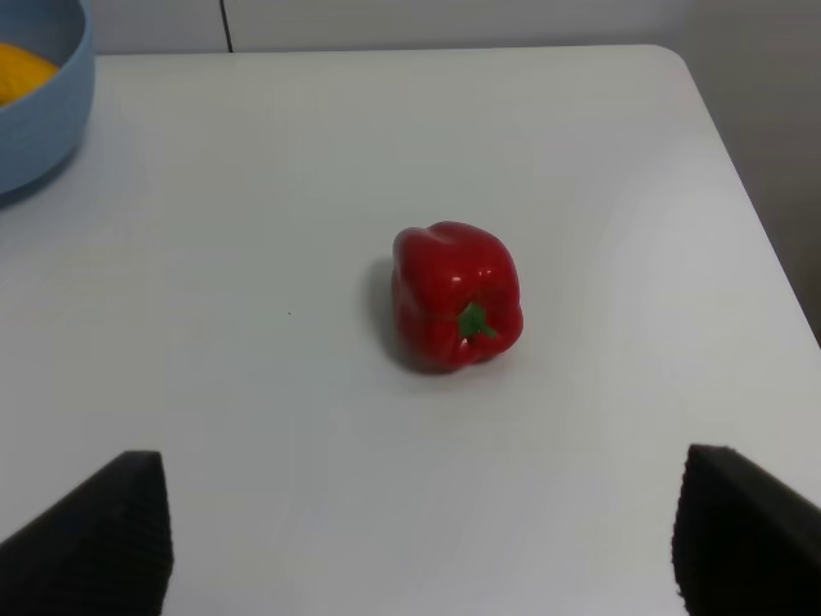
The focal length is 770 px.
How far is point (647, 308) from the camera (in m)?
0.496
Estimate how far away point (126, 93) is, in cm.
64.5
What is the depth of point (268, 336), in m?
0.481
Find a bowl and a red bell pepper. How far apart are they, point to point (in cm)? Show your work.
Bowl: pixel (44, 122), depth ~ 49.2 cm
Red bell pepper: pixel (457, 311), depth ~ 43.6 cm
Difference in the image plane ~ 28.3 cm
Depth difference = 49.2 - 43.6 = 5.6 cm
Straight-line distance = sqrt(difference in the image plane**2 + depth difference**2) = sqrt(28.3**2 + 5.6**2) = 28.8 cm
